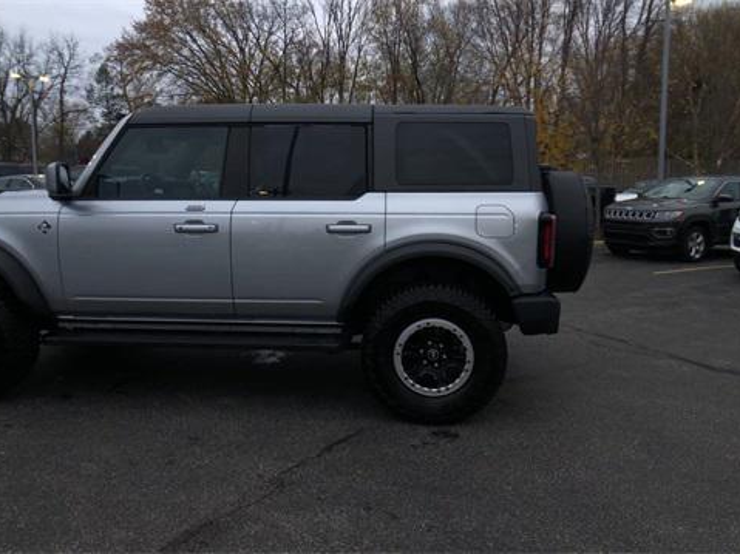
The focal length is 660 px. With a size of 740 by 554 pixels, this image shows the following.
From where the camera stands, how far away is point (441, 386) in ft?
14.1

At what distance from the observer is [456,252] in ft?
13.7

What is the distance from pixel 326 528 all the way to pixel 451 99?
2657cm

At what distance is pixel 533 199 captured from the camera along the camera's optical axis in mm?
4206

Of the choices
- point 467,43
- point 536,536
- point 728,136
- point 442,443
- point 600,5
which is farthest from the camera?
point 728,136

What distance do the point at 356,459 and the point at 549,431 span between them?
50.8 inches

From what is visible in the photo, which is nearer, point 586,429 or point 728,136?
point 586,429

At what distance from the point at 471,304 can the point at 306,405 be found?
54.4 inches

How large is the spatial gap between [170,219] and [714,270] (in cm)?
1018

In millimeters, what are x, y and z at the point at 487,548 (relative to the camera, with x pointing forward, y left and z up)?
(2883, -510, -1182)

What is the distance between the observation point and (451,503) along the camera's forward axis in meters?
3.27

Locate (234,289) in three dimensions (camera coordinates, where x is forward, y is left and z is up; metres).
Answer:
(4.36, 0.89, -0.08)

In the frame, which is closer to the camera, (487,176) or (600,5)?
(487,176)

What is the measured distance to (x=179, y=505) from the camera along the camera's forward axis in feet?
10.5

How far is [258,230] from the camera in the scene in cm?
426

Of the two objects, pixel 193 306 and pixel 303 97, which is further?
pixel 303 97

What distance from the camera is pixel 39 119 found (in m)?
55.5

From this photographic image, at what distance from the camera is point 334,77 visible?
2950 centimetres

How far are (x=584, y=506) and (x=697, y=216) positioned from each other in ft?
36.1

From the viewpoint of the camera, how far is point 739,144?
33.4 m

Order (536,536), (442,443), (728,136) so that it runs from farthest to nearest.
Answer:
(728,136) > (442,443) > (536,536)

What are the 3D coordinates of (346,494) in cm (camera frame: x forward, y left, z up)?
(336, 12, -110)

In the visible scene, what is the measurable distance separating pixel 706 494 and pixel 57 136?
6346 cm
